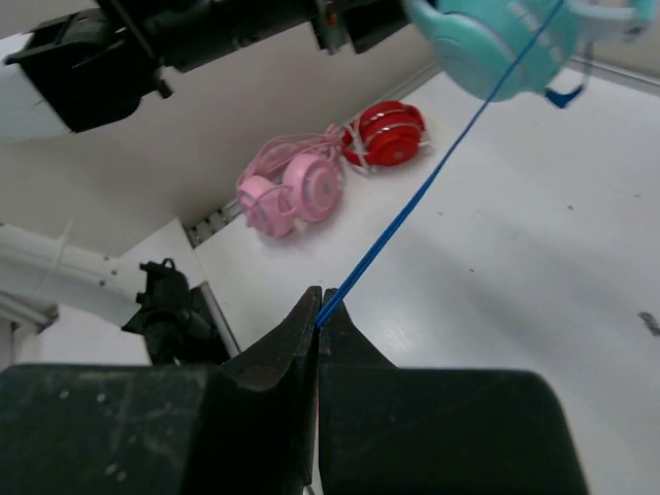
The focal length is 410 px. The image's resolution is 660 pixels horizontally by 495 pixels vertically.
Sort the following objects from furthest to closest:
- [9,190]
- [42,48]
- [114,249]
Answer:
[114,249]
[9,190]
[42,48]

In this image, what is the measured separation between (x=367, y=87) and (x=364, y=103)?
0.03 meters

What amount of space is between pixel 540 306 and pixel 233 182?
582 mm

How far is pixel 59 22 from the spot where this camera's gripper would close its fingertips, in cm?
28.2

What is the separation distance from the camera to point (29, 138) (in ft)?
1.01

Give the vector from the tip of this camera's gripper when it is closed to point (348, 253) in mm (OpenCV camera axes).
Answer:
(19, -6, 453)

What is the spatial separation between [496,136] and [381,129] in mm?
185

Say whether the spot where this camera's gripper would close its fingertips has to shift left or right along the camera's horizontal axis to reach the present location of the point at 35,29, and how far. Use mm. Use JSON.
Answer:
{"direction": "left", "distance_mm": 203}

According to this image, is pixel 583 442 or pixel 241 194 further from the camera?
pixel 241 194

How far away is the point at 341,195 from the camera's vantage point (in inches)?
26.66

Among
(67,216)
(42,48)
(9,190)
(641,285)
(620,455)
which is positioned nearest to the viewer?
(42,48)

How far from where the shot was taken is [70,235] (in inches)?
27.43

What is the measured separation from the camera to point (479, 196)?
0.58m

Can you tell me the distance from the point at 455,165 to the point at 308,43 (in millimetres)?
340

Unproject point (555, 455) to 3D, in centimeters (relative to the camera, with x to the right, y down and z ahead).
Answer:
(1.6, 1.5, 2.9)

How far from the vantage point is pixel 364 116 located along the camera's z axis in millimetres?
663

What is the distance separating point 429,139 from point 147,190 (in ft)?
1.64

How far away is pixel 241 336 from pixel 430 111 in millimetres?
503

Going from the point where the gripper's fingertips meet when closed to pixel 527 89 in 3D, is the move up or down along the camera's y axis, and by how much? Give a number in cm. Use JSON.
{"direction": "up", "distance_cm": 11.7}

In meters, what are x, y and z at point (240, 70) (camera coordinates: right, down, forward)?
(-0.166, -0.294, 0.681)

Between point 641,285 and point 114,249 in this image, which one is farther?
point 114,249

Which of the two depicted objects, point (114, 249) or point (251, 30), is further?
point (114, 249)

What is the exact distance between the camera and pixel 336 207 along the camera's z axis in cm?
66.3

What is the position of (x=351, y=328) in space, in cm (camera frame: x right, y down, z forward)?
(0.3, 2.1, 10.2)

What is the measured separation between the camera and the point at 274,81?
720 millimetres

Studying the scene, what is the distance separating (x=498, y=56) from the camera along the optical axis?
0.765ft

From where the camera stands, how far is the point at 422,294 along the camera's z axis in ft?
1.71
